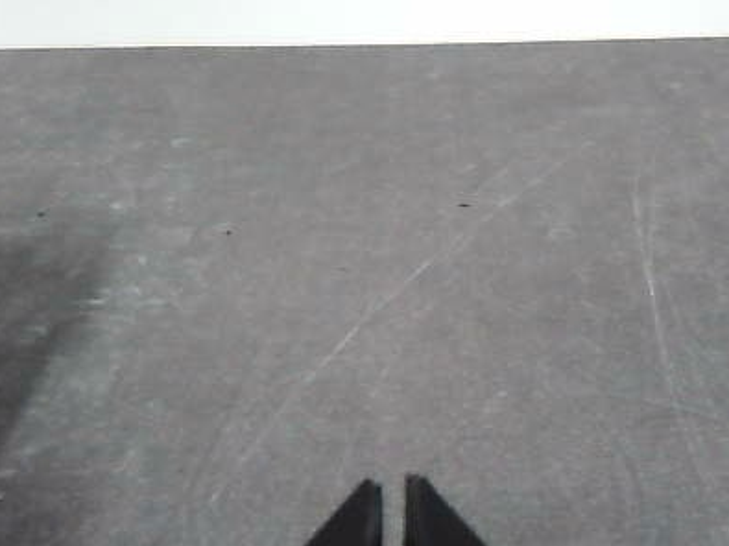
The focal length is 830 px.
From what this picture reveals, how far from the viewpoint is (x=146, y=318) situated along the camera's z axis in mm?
363

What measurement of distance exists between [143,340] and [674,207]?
281 millimetres

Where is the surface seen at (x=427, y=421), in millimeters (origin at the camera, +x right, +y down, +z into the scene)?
(23, 55, 302)

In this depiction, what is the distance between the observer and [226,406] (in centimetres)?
31.1

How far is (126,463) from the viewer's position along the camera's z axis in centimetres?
28.7

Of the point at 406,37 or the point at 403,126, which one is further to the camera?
the point at 406,37

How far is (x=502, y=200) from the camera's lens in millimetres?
453

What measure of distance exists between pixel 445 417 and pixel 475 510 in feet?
0.148

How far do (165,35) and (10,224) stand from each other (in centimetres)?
30.4

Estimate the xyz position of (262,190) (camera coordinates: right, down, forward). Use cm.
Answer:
(-5.6, -4.6, 46.7)

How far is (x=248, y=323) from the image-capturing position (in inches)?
14.08

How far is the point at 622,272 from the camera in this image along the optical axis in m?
0.388

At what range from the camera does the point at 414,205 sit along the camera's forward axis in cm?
44.9

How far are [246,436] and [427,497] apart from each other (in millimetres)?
195

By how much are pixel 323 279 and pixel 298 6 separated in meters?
0.363

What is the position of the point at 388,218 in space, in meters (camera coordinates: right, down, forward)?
(0.013, -0.029, 0.437)

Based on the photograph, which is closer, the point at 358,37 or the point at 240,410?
the point at 240,410

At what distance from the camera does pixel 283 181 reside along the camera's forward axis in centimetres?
47.6

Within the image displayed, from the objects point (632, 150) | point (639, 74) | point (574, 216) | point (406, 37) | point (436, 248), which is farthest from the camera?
point (406, 37)

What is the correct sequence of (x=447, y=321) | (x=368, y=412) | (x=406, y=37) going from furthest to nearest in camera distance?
(x=406, y=37) → (x=447, y=321) → (x=368, y=412)

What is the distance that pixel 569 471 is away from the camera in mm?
280

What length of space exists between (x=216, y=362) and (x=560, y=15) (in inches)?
18.73

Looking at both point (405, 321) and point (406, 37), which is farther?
point (406, 37)
